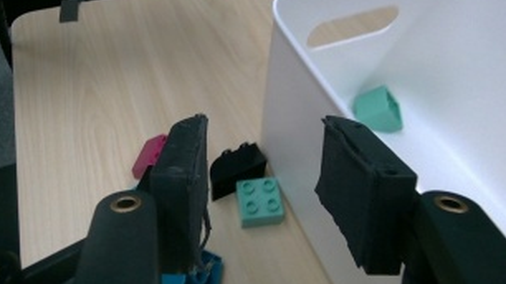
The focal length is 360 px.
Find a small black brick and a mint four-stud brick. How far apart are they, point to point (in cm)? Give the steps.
Small black brick: at (240, 169), depth ≈ 27.4 cm
Mint four-stud brick: at (260, 200), depth ≈ 27.1 cm
Difference in the image plane ≈ 2.8 cm
Depth difference = 27.4 − 27.1 = 0.3 cm
Straight-line distance = √(difference in the image plane² + depth difference²) = √(2.8² + 0.3²) = 2.8 cm
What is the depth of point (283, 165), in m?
0.26
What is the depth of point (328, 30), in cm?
43.3
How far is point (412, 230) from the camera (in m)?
0.07
